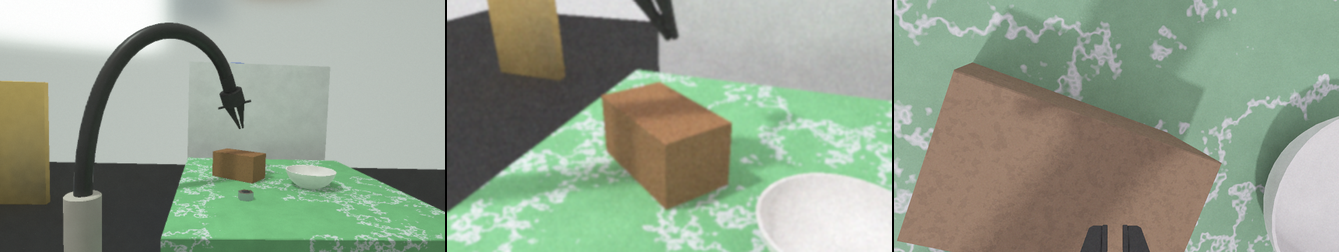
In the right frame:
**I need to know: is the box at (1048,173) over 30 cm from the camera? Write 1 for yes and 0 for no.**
0

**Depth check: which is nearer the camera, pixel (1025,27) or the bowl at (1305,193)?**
Pixel (1025,27).

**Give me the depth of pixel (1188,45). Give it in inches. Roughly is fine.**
12 in.

